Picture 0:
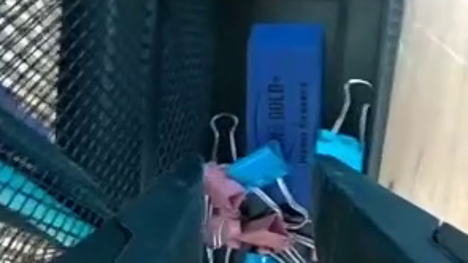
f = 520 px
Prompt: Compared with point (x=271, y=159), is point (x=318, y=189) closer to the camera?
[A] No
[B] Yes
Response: [B]

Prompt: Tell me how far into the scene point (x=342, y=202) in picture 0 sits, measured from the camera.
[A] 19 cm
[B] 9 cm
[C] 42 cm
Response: [B]

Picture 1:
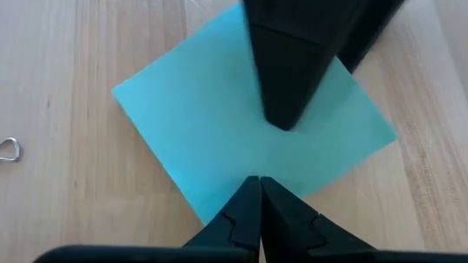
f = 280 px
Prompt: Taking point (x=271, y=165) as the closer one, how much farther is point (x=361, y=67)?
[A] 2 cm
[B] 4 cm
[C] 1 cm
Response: [A]

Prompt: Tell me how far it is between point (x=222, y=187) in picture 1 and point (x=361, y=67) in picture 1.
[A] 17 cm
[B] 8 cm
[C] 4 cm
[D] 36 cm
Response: [B]

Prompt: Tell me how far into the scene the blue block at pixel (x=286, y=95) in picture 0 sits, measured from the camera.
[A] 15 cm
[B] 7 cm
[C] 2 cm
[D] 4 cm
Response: [A]

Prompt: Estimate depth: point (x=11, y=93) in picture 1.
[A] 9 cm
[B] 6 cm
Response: [A]

